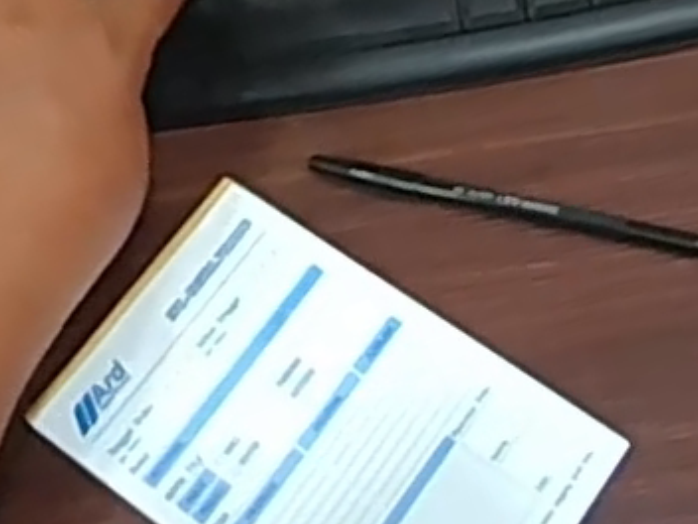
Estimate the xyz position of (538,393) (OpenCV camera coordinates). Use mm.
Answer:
(62, 43, 379)

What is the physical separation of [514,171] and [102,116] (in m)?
0.140

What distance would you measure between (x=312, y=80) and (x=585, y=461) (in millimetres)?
165

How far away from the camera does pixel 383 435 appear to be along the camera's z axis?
383mm

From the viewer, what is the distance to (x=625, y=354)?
37.9 cm

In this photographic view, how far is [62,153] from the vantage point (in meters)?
0.359

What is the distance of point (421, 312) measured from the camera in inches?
15.55

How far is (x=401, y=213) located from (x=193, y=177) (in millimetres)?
75

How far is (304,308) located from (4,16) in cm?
13.0

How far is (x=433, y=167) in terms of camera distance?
0.416m

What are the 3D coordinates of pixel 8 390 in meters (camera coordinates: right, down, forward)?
(-0.097, 0.037, 0.353)

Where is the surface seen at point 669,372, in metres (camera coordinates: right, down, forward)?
(0.105, 0.036, 0.376)

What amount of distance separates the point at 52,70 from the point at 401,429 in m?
0.154

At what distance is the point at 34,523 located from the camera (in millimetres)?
398

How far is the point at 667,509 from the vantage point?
36.5 cm

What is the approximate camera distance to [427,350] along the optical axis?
389 mm

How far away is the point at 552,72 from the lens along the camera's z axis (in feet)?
1.386
